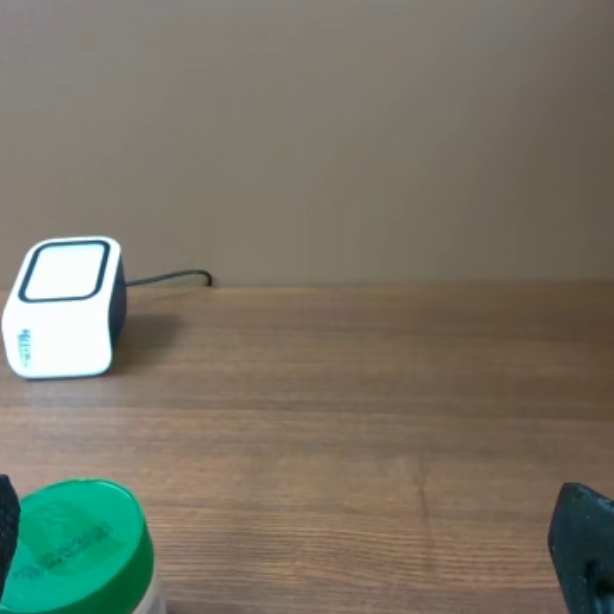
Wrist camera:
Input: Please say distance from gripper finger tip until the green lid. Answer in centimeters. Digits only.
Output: 14.6
